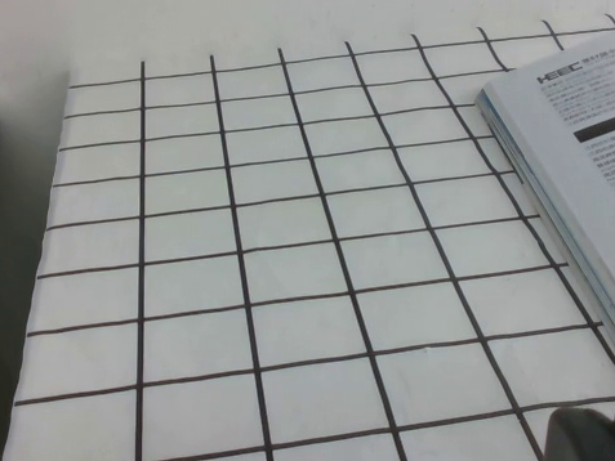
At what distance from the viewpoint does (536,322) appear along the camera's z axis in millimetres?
344

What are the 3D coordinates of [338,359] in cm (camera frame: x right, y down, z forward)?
(1.3, 5.5, 33.0)

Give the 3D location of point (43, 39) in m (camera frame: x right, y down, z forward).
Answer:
(-0.181, -0.131, 0.542)

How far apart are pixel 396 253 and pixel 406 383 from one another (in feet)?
0.28

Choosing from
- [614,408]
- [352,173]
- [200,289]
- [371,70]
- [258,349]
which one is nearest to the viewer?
[614,408]

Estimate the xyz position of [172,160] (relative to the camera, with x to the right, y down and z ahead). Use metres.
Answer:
(-0.080, -0.042, 0.462)

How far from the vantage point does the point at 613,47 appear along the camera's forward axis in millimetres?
476

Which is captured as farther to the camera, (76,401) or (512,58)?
(512,58)

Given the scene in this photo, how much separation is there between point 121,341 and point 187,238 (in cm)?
7.6

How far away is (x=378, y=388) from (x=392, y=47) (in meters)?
0.32

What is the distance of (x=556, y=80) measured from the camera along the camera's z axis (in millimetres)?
470

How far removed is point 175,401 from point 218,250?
0.10m

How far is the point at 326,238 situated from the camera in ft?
1.30

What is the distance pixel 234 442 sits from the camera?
0.30 metres

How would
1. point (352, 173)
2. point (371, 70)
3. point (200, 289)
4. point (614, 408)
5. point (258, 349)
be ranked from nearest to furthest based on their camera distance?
point (614, 408) < point (258, 349) < point (200, 289) < point (352, 173) < point (371, 70)

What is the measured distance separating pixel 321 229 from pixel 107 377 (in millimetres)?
135

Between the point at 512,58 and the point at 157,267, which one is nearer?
the point at 157,267

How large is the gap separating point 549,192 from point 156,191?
211 mm

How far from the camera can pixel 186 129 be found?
19.27 inches

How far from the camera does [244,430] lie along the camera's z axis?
11.87 inches

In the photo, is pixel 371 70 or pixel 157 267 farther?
pixel 371 70

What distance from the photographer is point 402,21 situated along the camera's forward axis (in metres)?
0.58

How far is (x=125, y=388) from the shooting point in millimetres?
321
